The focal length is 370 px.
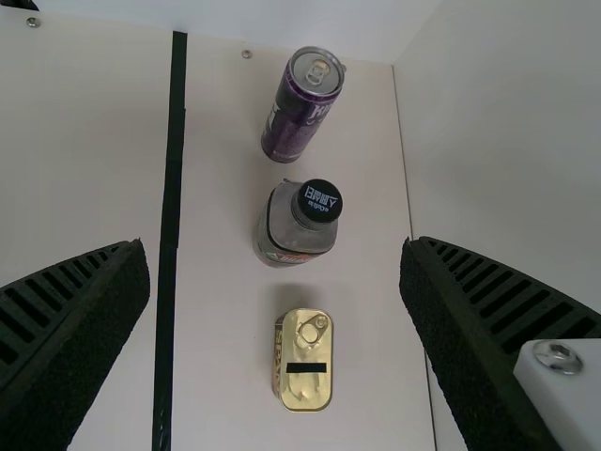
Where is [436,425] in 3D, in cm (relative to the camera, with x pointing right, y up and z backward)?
(16.3, -24.2, -44.1)

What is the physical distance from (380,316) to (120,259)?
407mm

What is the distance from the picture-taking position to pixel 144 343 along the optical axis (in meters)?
0.384

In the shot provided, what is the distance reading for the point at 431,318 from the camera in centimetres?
8.8

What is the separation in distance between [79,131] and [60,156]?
3.7 centimetres

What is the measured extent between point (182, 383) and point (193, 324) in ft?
0.199

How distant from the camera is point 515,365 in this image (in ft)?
0.205

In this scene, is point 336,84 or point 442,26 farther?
point 442,26

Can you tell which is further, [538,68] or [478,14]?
[478,14]

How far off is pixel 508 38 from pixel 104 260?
416 mm

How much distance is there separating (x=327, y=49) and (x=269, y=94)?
11.6 centimetres

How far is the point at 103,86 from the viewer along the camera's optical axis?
442 mm

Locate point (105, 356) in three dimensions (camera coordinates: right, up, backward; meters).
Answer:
(-0.045, -0.030, -0.085)

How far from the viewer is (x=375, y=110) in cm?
54.0

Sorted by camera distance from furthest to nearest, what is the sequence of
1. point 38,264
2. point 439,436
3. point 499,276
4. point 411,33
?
point 411,33
point 439,436
point 38,264
point 499,276

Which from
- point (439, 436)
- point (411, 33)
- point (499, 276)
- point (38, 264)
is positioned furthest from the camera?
point (411, 33)

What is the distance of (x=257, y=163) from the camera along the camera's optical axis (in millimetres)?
469

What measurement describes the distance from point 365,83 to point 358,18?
0.092 metres

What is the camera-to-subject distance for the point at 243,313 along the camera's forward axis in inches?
16.49

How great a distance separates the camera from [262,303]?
427 millimetres

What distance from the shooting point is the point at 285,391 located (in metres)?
0.366

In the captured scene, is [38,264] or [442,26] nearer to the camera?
[38,264]

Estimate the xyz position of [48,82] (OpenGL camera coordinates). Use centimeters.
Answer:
(-29.5, 16.7, -42.6)
